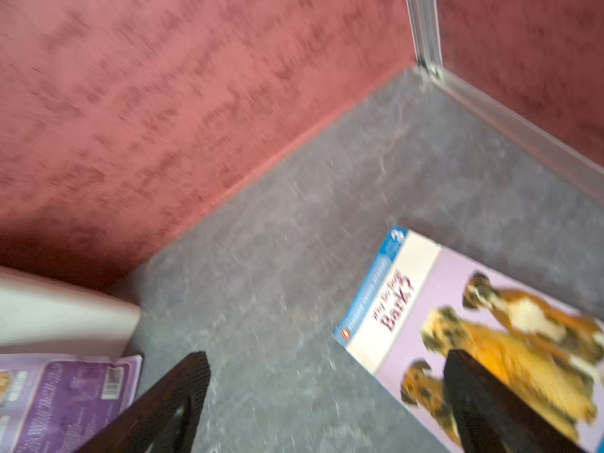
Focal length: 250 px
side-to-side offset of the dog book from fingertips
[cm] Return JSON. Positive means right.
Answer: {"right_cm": 11.6}
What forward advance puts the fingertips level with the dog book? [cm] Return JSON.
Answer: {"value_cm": 14.2}
